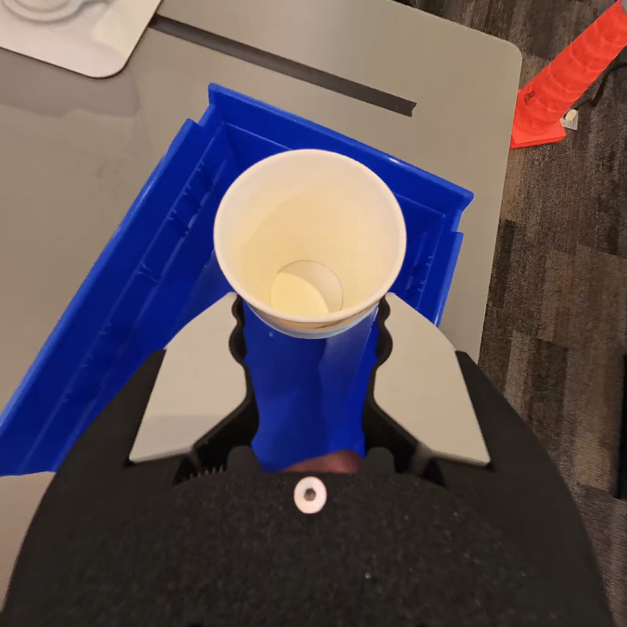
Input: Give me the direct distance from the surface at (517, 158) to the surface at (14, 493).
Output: about 183.7 cm
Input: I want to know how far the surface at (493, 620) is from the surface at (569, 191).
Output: about 181.0 cm
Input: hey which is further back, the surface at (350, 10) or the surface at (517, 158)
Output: the surface at (517, 158)
